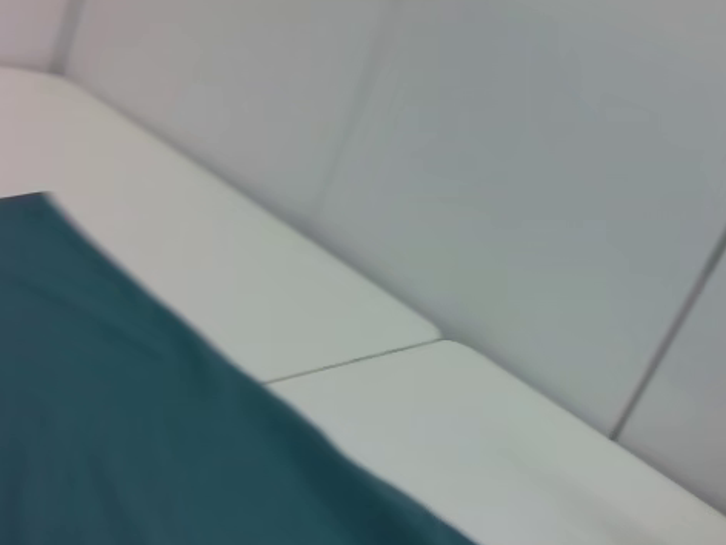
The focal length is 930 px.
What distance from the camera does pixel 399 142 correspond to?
939 mm

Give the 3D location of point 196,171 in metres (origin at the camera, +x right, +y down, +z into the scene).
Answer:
(-0.182, -0.110, 1.039)

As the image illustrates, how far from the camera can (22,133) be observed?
919 mm

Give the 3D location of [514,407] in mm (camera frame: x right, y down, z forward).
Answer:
(133, 118, 813)

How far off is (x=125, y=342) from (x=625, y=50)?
19.21 inches

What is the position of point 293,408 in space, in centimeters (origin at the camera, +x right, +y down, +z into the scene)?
(-4.6, 9.1, 62.2)

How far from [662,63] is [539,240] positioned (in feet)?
0.614

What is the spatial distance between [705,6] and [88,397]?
57.3 cm

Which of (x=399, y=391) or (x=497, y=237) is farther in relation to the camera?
(x=497, y=237)

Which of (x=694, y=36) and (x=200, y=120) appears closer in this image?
(x=694, y=36)

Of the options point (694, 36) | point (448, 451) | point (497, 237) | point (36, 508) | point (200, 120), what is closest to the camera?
point (36, 508)

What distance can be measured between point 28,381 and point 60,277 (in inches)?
5.80

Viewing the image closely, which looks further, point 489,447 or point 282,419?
point 489,447

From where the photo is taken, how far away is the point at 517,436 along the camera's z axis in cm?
75.5

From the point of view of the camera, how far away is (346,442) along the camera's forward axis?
2.057 feet

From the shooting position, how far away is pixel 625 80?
32.02 inches

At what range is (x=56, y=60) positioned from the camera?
3.767 ft

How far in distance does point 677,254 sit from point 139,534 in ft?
1.749

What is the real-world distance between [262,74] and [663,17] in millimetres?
425

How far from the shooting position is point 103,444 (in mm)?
511

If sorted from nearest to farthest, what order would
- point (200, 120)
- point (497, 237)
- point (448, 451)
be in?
point (448, 451) → point (497, 237) → point (200, 120)

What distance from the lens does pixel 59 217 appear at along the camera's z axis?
76.0cm

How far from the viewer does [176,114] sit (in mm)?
1084
